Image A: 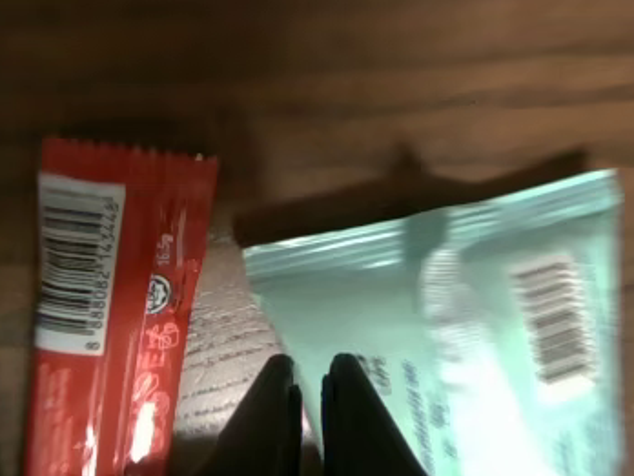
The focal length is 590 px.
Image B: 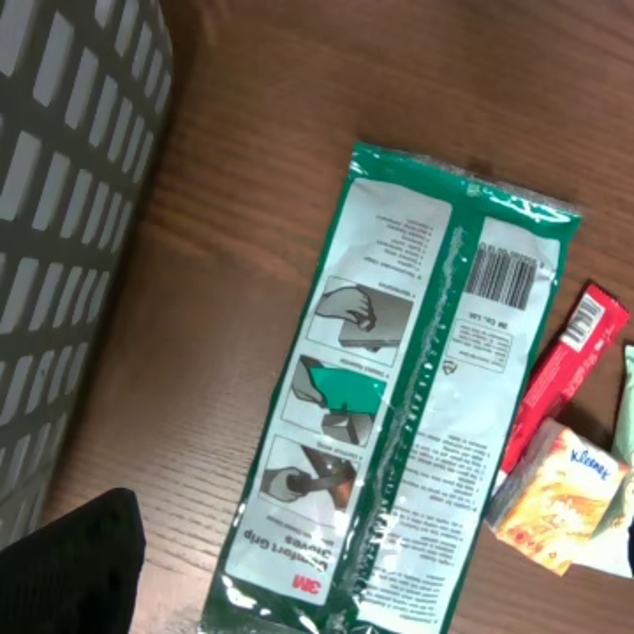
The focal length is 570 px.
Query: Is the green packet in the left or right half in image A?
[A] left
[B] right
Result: [B]
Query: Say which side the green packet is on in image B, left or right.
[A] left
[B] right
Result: [B]
